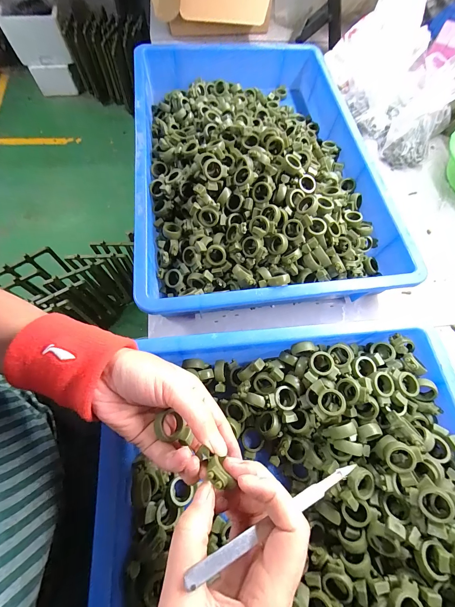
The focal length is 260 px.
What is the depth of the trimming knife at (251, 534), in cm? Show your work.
Edge pixels: (183, 585), (353, 469)
Physical span across the line of sight ≈ 13.7 cm
Span in the image = √((353 - 183)² + (585 - 469)²) = 206 px
Distance = focal length × physical span / span in the image = 260 × 13.7 / 206 = 17.3 cm
